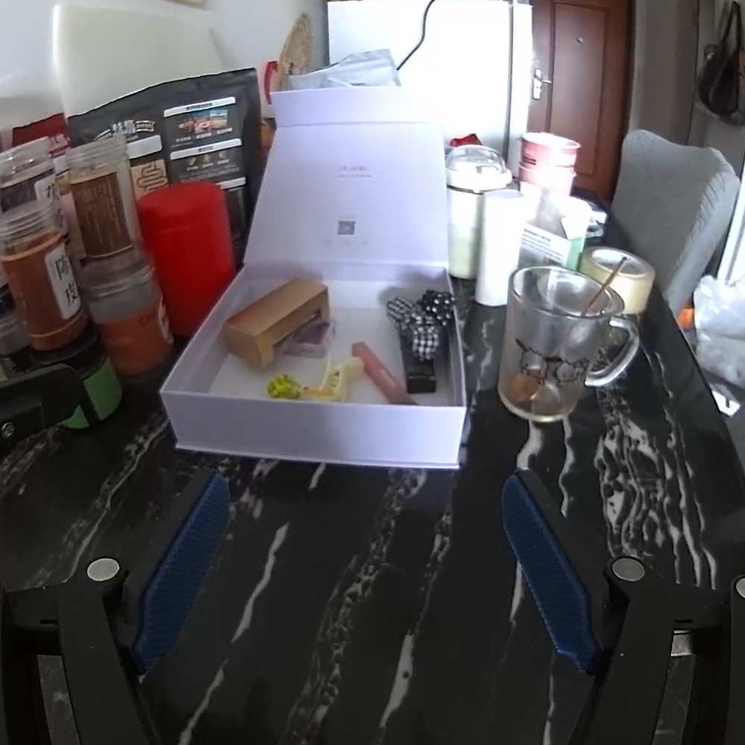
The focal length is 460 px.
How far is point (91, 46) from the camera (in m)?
0.421
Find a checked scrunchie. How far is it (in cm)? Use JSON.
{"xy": [421, 320], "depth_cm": 39.4}
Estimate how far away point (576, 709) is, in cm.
17.2
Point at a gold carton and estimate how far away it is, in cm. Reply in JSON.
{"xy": [276, 320], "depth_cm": 39.2}
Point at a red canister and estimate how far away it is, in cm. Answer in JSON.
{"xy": [186, 256], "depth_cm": 42.1}
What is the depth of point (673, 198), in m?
0.654
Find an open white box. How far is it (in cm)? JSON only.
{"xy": [317, 432], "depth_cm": 31.7}
